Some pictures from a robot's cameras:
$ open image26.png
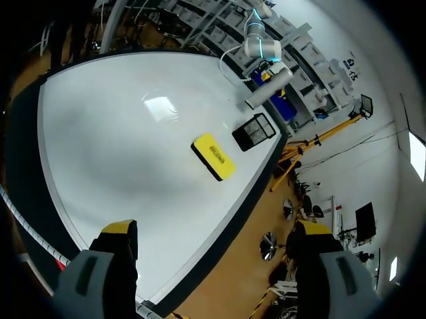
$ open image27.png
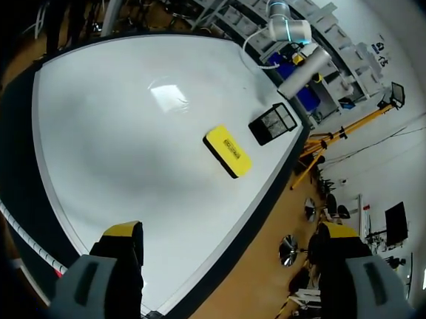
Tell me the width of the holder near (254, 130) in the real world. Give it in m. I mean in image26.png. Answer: The width across the holder near (254, 130) works out to 0.073 meters.
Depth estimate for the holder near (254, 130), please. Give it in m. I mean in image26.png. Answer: Seen from the camera, the holder near (254, 130) lies at a depth of 0.381 meters.
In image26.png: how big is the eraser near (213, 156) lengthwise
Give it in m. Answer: Physically, the eraser near (213, 156) is about 0.112 meters in length.
